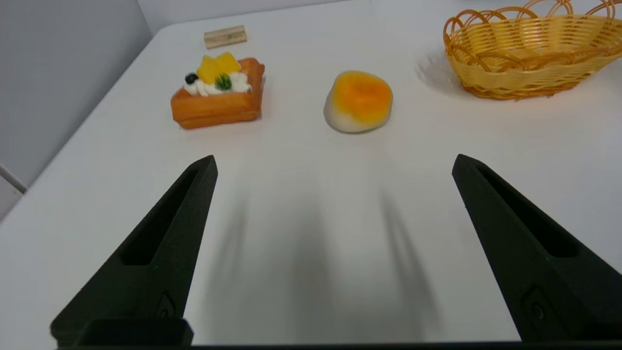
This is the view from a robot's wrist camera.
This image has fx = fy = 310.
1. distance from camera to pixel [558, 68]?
around 255 mm
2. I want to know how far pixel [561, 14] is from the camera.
around 351 mm
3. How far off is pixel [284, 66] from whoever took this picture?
around 393 mm
